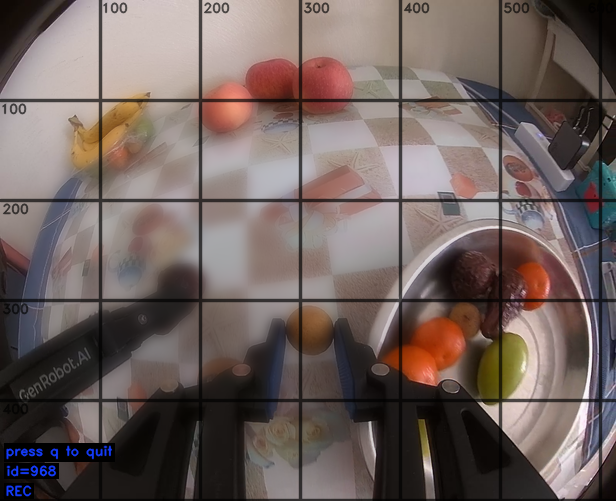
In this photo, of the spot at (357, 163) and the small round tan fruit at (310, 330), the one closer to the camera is the small round tan fruit at (310, 330).
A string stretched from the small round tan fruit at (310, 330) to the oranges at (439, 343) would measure 7.9 cm.
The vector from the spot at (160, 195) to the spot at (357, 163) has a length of 22.4 cm.
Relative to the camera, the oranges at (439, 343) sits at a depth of 11.9 cm.
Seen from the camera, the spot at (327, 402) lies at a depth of 14.1 cm.
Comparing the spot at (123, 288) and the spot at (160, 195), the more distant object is the spot at (160, 195).
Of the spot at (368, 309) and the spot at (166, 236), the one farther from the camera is the spot at (166, 236).
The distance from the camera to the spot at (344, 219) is 18.9 cm.
